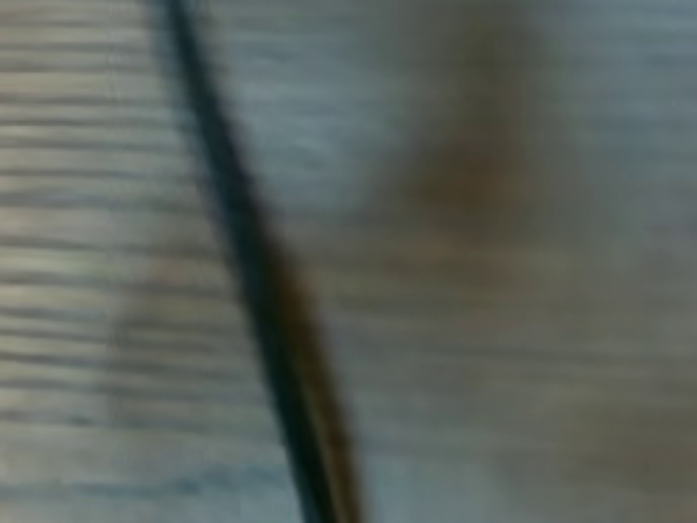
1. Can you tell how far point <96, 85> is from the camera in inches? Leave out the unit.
5.0
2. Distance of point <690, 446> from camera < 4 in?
nope
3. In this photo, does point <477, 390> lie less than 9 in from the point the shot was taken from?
yep
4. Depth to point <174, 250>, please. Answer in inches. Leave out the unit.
5.1
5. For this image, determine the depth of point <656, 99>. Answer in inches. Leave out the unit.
4.7
